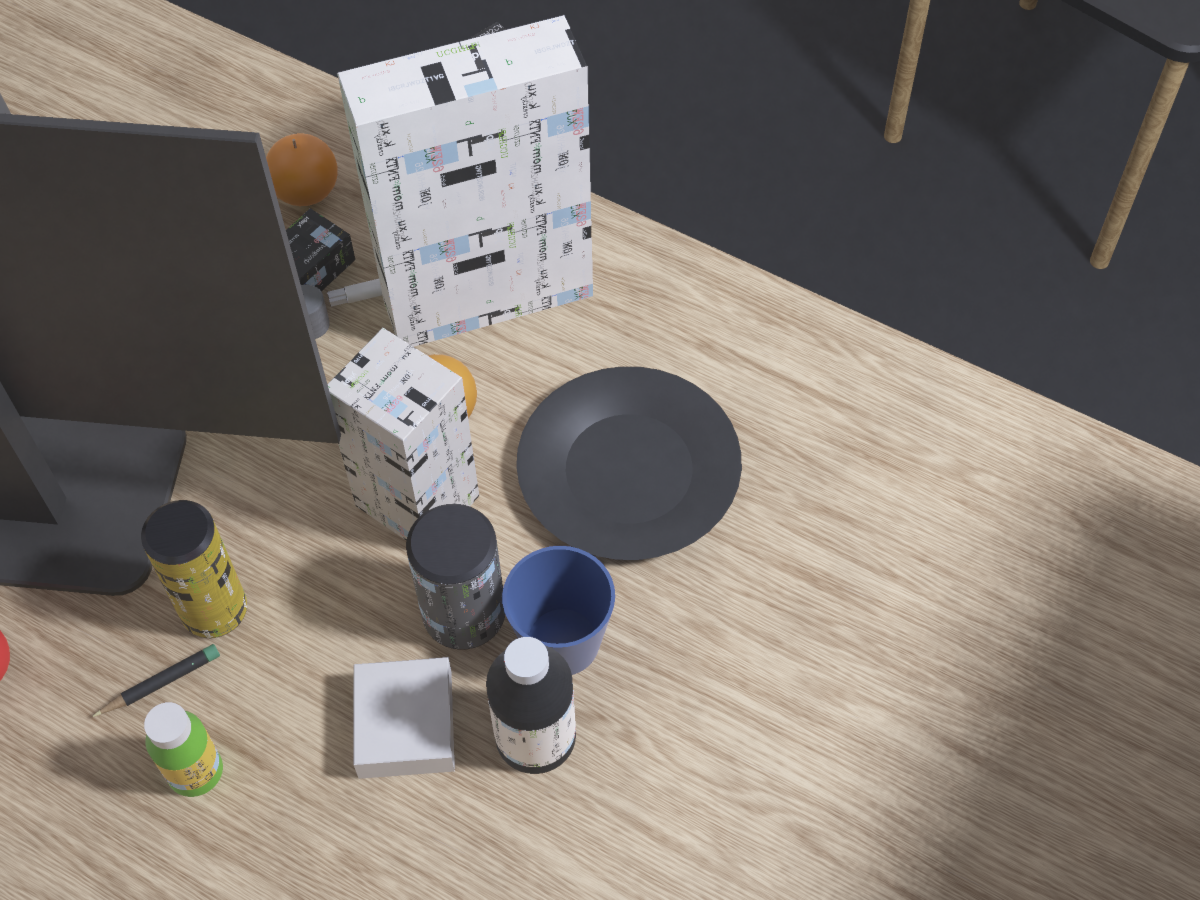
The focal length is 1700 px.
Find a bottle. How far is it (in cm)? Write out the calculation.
Position in the image: (182, 750)
Edge pixels: (156, 764), (207, 733)
Apparent span = √((207 - 156)² + (764 - 733)²) = 60 px
True span ≈ 4.1 cm
Distance = focal length · true span / apparent span = 1700 · 4.1 / 60 = 116.2 cm
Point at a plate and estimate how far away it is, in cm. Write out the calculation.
Position in the image: (629, 463)
Edge pixels: (517, 463), (741, 463)
Apparent span = 741 - 517 = 224 px
True span ≈ 18.3 cm
Distance = focal length · true span / apparent span = 1700 · 18.3 / 224 = 138.9 cm
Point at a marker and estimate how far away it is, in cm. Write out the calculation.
Position in the image: (162, 679)
Edge pixels: (93, 716), (216, 649)
Apparent span = √((216 - 93)² + (716 - 649)²) = 140 px
True span ≈ 10.3 cm
Distance = focal length · true span / apparent span = 1700 · 10.3 / 140 = 125.1 cm
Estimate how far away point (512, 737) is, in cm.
121.5
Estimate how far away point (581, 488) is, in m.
1.39
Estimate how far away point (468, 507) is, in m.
1.25
